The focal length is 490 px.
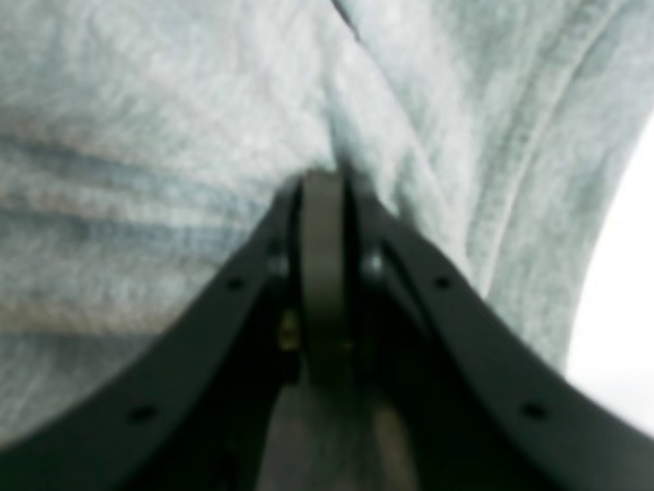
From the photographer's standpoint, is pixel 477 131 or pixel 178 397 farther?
pixel 477 131

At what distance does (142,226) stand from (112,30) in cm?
4.3

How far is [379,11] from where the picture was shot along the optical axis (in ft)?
0.358

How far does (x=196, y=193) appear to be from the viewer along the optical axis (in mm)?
113

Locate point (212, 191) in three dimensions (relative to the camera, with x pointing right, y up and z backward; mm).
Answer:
(-26, 12, -113)

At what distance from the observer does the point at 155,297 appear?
0.114 meters

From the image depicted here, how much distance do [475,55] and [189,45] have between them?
6.4cm

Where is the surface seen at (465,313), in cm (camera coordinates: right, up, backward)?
(2.1, -1.0, -7.5)

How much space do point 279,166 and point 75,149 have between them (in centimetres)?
4.5

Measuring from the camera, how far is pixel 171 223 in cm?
11.4

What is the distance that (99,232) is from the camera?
0.114 metres

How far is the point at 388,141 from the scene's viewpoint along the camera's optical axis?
109mm

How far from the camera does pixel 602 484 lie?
48 millimetres

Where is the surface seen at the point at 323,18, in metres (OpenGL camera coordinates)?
(-0.001, 0.051, -0.109)

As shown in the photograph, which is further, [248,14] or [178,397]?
[248,14]

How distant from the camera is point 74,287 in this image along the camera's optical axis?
112 mm

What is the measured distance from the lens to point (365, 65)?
10.9 cm

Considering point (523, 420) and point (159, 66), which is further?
point (159, 66)

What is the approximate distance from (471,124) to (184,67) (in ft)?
0.216

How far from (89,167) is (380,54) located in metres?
0.070

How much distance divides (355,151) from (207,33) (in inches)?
1.64
